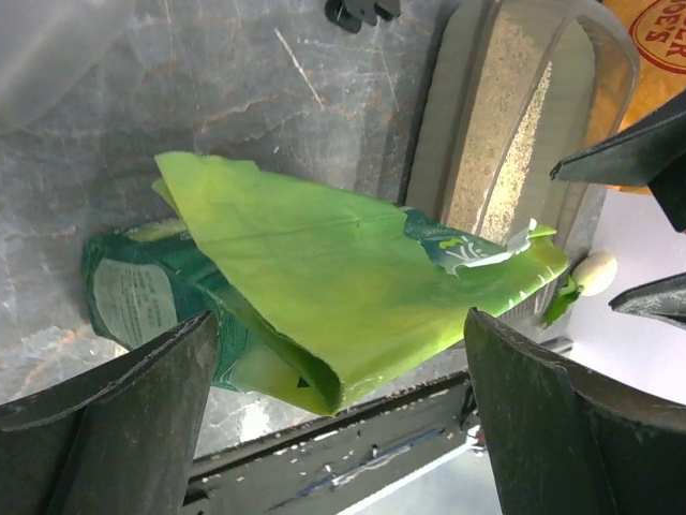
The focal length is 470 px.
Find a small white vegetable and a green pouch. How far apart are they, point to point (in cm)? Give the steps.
Small white vegetable: at (595, 270), depth: about 81.4 cm
Green pouch: at (340, 283), depth: about 18.3 cm
Gap across the image: about 44.3 cm
Depth gap = 81.4 - 18.3 = 63.1 cm
Total distance = sqrt(gap across the image^2 + depth gap^2) = sqrt(44.3^2 + 63.1^2) = 77.1 cm
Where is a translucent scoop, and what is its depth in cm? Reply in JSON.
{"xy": [9, 53], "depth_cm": 22.7}
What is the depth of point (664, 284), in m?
0.217
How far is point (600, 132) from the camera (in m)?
0.554
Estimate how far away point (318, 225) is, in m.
0.213
